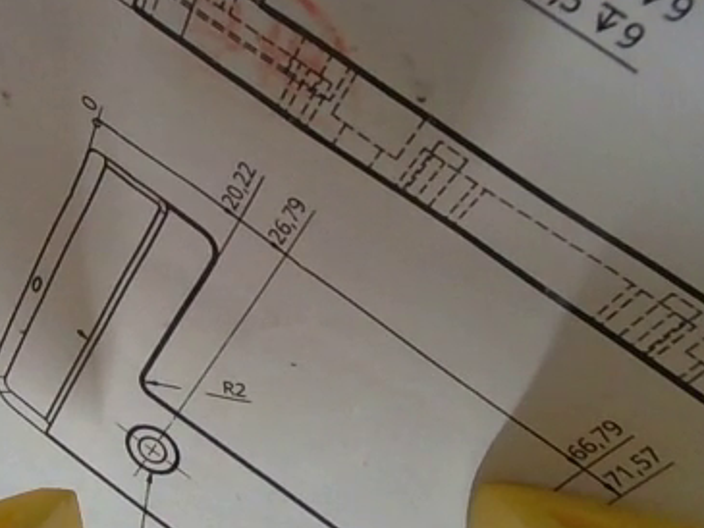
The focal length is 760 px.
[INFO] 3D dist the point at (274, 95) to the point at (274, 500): 5.6 cm.
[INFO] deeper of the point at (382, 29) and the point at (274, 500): The point at (274, 500).
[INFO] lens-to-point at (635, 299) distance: 7.5 cm.
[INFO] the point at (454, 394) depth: 8.6 cm.
